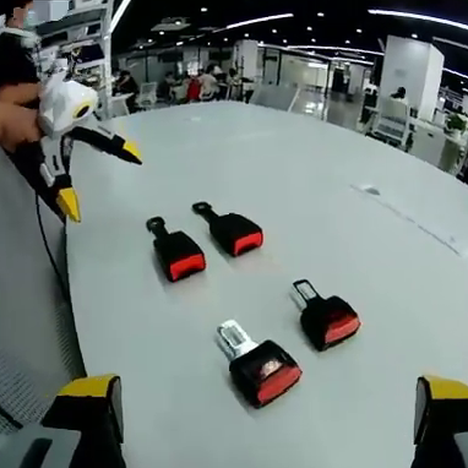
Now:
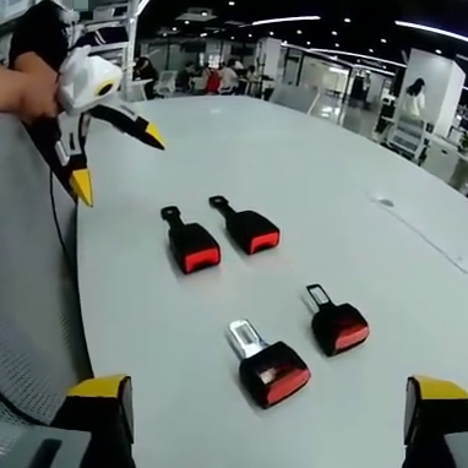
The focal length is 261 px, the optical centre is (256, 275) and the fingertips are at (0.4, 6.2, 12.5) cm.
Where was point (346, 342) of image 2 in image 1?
[336, 335]
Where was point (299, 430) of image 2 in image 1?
[293, 427]
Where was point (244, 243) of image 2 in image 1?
[228, 246]
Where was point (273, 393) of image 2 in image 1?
[265, 392]
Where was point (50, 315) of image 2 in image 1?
[45, 334]
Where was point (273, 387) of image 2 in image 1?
[264, 386]
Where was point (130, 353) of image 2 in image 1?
[124, 361]
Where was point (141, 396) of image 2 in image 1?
[135, 402]
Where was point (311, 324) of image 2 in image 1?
[300, 319]
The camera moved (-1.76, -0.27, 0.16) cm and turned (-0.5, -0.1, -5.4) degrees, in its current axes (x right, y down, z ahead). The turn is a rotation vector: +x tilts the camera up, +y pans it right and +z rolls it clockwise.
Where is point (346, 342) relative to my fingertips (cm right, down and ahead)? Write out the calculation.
In image 1: (336, 335)
Lens distortion: too large to triangulate
Depth ≈ 25.6 cm
Right of the camera ≈ 9.4 cm
Down from the camera ≈ 7.1 cm
From the fingertips = (right, down, depth) - fingertips = (9.4, 7.1, 25.6) - (0.4, 6.2, 12.5) = (9.0, 0.9, 13.1) cm
If I closed now, would that point be between the fingertips? no
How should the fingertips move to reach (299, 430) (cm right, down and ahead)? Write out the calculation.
In image 1: (293, 427)
Lens distortion: too large to triangulate
Depth ≈ 20.2 cm
Right of the camera ≈ 3.9 cm
Down from the camera ≈ 14.0 cm
From the fingertips = (right, down, depth) - fingertips = (3.9, 14.0, 20.2) - (0.4, 6.2, 12.5) = (3.5, 7.8, 7.7) cm
If I closed now, would that point be between the fingertips? no
